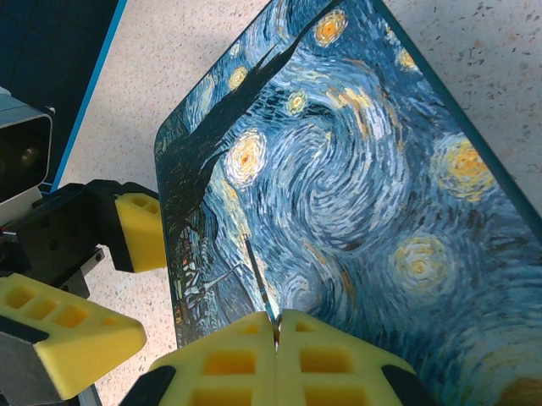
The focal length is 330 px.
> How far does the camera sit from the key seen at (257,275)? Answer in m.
0.113 meters
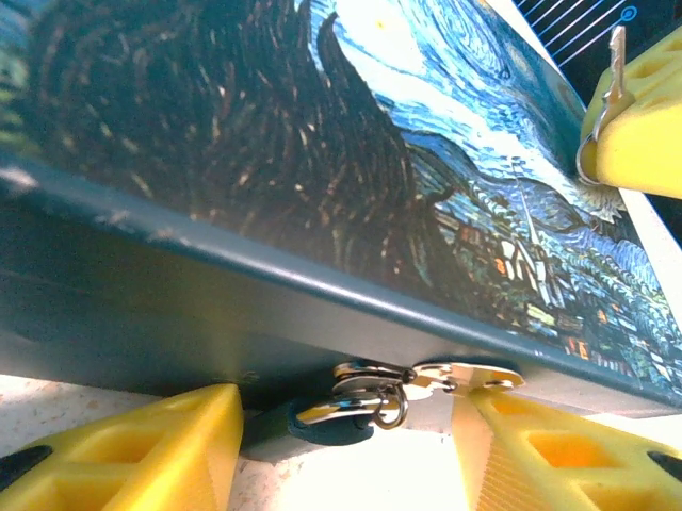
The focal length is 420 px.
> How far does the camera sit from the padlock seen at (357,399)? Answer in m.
0.082 meters
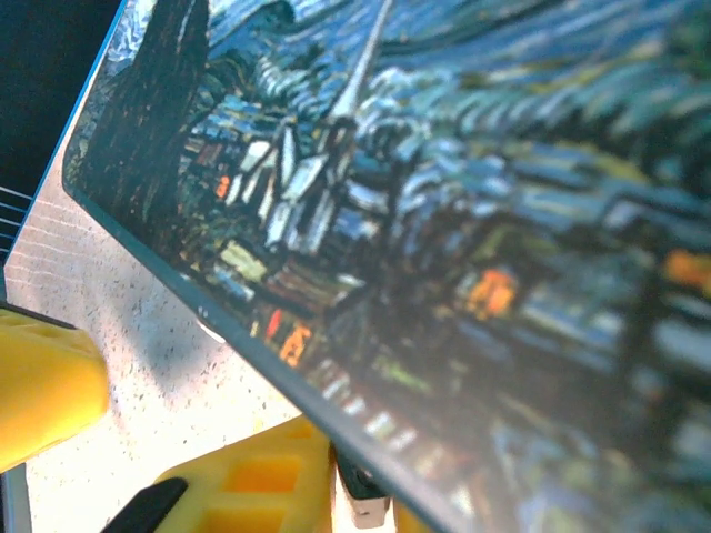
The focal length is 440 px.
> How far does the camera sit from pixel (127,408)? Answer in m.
0.210 meters
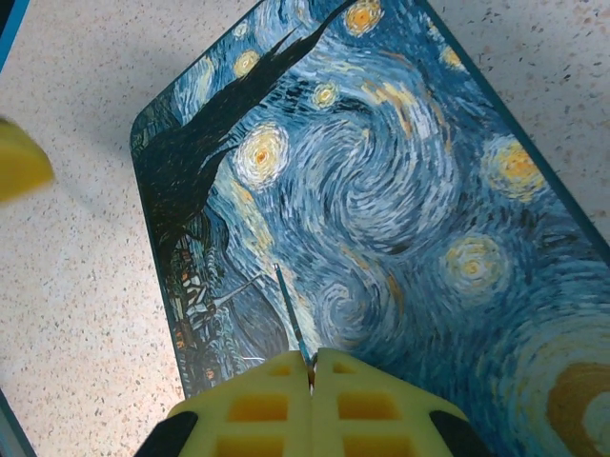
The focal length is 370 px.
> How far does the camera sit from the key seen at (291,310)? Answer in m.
0.113 meters
